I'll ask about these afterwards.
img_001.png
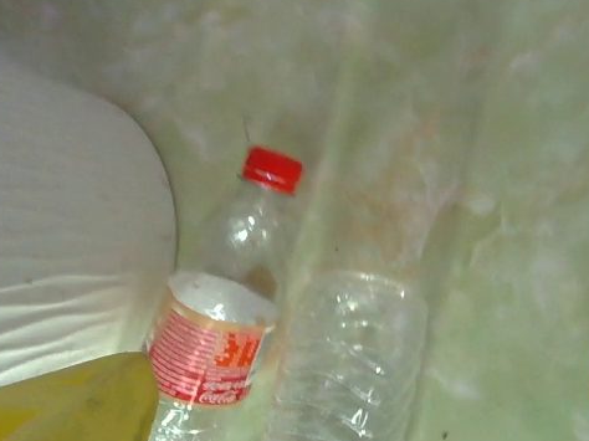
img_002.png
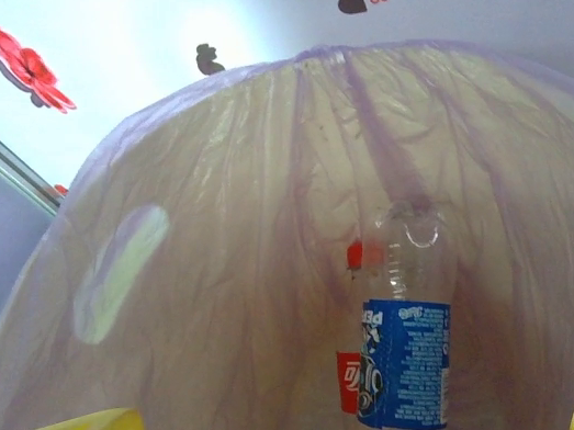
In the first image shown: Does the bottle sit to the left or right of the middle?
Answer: left
